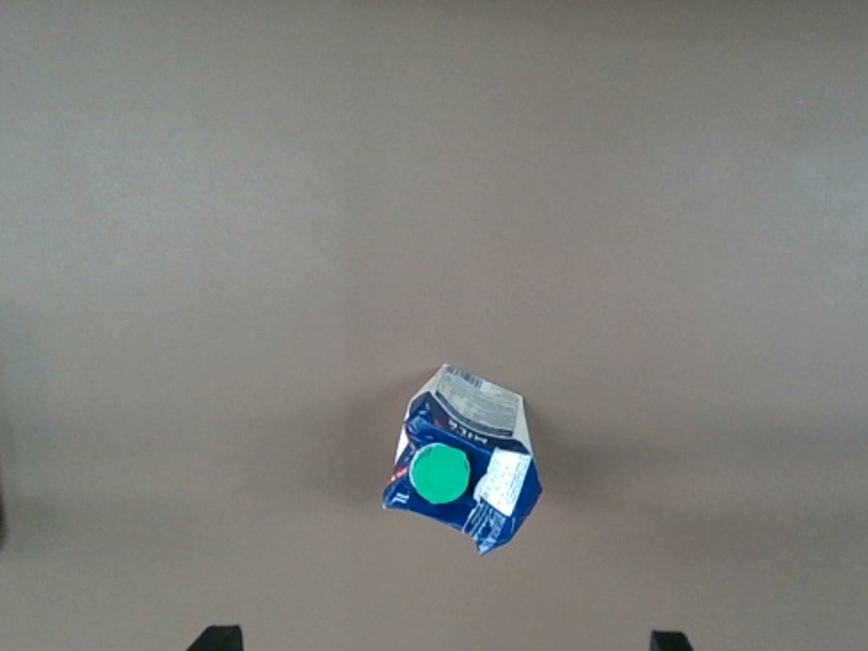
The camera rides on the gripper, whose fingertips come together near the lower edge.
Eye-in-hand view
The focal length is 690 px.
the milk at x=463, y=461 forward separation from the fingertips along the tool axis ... 21.7 cm
